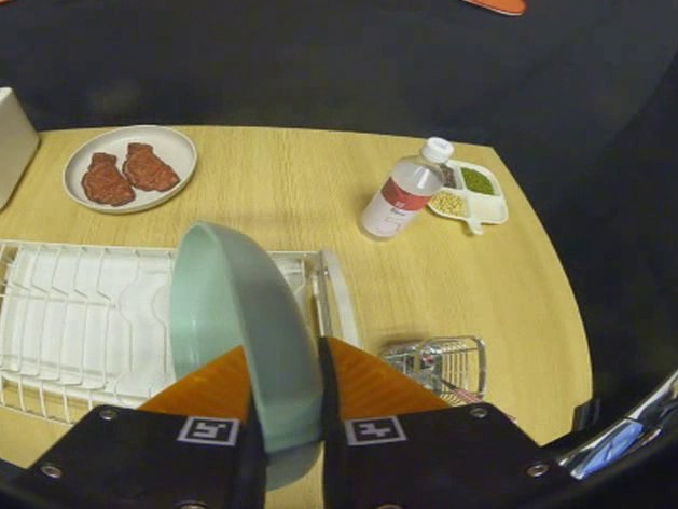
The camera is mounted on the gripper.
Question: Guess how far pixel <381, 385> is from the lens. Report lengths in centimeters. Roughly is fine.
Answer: ~11 centimeters.

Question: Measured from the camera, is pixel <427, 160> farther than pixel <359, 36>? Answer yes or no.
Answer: No.

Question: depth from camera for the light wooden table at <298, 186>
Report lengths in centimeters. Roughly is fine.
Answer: ~48 centimeters.

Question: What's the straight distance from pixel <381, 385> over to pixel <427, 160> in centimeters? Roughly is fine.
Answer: ~30 centimeters.

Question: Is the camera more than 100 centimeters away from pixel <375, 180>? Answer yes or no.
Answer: No.

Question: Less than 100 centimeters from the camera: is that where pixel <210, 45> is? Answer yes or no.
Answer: Yes.

